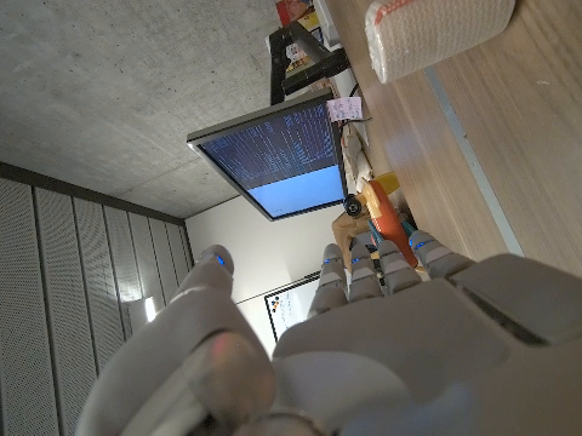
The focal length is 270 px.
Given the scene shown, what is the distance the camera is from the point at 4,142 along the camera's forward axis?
1.330 meters

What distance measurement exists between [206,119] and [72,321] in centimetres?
117.6

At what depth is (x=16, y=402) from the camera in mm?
1035

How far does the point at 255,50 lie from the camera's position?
129.0 cm

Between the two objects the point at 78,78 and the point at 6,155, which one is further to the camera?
the point at 6,155

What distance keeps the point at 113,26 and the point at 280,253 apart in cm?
171.7

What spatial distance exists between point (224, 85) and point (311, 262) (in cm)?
141.0

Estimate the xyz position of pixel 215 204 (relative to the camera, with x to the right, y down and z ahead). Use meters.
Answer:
(-0.679, -0.109, 2.450)

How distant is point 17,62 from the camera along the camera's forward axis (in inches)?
41.86

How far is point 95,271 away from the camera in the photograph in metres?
1.574

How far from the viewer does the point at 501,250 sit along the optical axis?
24.7 cm

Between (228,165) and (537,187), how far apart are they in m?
0.702

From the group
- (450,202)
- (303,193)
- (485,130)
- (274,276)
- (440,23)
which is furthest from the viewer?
(274,276)

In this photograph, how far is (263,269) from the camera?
7.723 ft

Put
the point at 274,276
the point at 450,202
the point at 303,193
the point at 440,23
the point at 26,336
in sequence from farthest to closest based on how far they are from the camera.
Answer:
the point at 274,276 → the point at 26,336 → the point at 303,193 → the point at 450,202 → the point at 440,23

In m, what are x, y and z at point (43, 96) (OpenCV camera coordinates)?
(-1.046, -0.469, 1.196)

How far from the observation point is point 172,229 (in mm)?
2418

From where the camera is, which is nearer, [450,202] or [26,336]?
[450,202]

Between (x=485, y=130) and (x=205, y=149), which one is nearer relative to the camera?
(x=485, y=130)

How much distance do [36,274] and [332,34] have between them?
158.7 centimetres

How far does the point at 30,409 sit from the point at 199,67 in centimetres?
148.0

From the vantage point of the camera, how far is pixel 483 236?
274 millimetres

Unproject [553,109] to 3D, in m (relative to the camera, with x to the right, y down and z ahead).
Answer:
(0.152, -0.057, 0.154)
